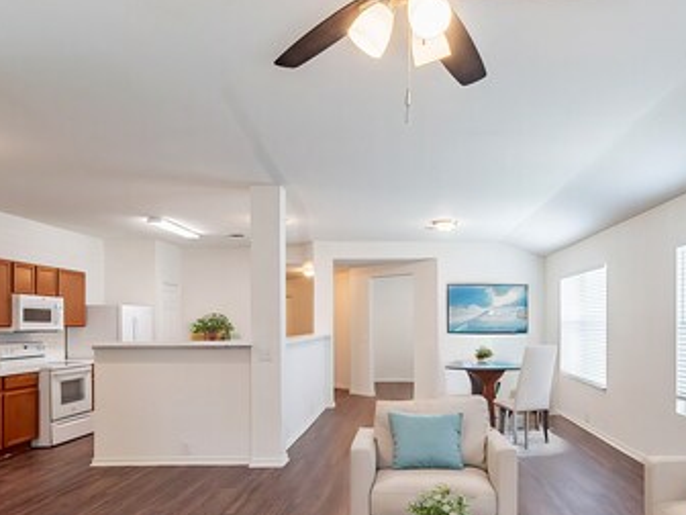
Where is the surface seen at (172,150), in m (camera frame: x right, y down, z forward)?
(-1.16, -0.73, 4.54)

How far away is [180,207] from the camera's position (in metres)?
6.63

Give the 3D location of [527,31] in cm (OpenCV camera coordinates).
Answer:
(79, -94, 260)

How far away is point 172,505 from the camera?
14.4 feet

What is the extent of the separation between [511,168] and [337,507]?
2.92 metres

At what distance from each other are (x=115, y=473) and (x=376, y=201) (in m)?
3.48

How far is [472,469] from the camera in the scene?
3428mm

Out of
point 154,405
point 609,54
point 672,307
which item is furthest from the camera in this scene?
point 154,405

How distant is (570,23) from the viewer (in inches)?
98.5

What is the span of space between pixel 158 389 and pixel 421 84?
3917mm

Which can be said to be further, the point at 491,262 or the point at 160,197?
the point at 491,262

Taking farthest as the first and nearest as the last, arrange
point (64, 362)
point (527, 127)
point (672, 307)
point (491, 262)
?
point (491, 262) > point (64, 362) > point (672, 307) > point (527, 127)

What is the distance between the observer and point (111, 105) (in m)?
3.68

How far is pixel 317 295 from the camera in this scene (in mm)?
9060

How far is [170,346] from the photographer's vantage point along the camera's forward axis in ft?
18.7

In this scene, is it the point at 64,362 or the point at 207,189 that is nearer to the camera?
the point at 207,189

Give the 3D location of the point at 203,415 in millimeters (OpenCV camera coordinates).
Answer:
(-1277, 1487, 5680)

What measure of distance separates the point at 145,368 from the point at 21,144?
2230 mm

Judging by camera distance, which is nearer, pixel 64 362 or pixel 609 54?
pixel 609 54

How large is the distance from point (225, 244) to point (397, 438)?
6.42 m

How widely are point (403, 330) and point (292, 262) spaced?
3286mm

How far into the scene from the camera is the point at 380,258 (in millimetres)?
8984

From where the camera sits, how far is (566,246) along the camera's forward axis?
7.97 m
